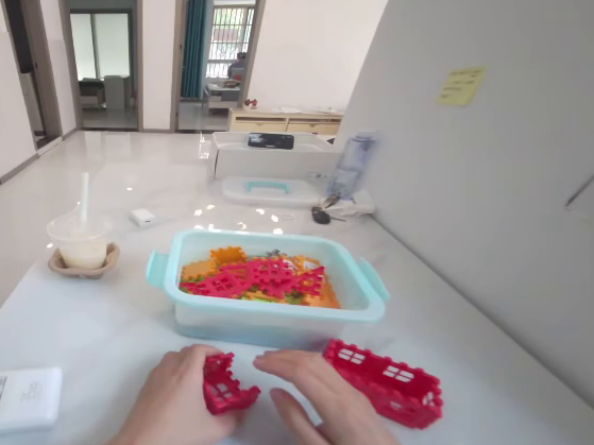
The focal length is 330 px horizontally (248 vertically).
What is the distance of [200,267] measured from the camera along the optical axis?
0.494 meters

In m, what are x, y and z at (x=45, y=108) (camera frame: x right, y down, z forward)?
(-2.694, -1.724, 2.915)

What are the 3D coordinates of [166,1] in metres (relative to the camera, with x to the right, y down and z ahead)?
(-1.160, -2.872, 2.854)

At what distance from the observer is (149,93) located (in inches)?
136.34

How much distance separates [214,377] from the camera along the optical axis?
392 mm

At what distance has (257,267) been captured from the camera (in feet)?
1.558

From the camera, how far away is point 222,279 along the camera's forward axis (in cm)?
45.3

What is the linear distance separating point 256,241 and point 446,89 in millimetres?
492

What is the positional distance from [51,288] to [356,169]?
77.5 centimetres

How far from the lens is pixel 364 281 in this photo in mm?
466

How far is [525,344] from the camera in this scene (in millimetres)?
597

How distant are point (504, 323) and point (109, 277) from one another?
22.67 inches

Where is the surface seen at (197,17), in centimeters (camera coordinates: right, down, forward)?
(-161.7, -492.3, 553.6)

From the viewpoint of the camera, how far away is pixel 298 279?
1.553 ft

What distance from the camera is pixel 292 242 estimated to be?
557mm
